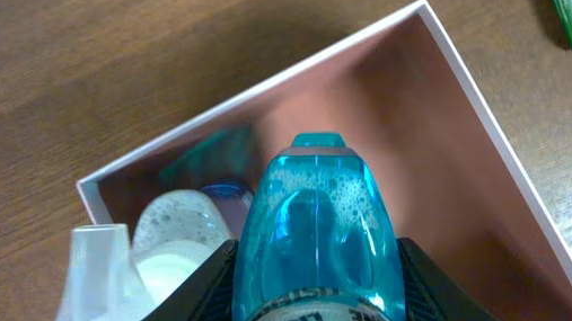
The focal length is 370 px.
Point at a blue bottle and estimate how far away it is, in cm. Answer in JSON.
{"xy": [317, 258], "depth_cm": 7.1}
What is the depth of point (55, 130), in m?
0.271
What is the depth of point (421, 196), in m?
0.263
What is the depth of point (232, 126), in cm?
25.1
